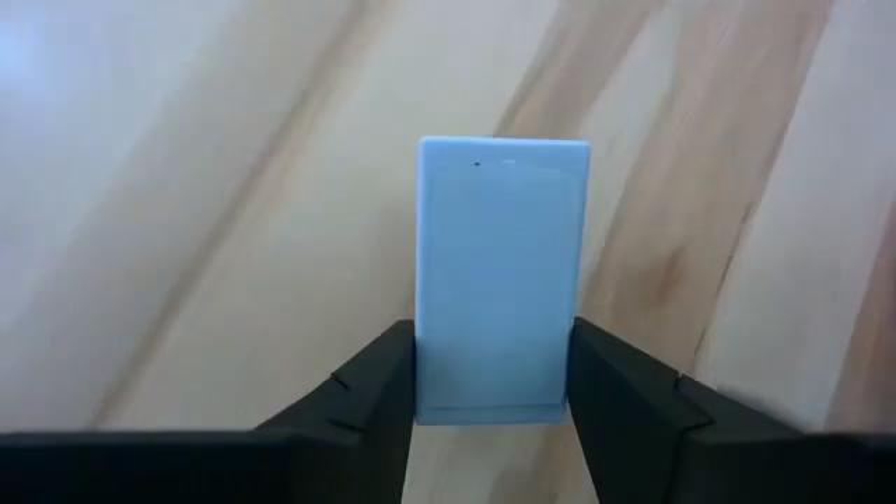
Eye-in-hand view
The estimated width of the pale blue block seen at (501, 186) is 3.2 centimeters.
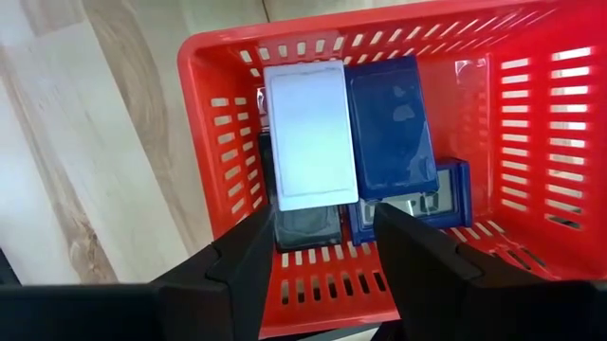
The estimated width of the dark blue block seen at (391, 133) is 3.3 centimeters.
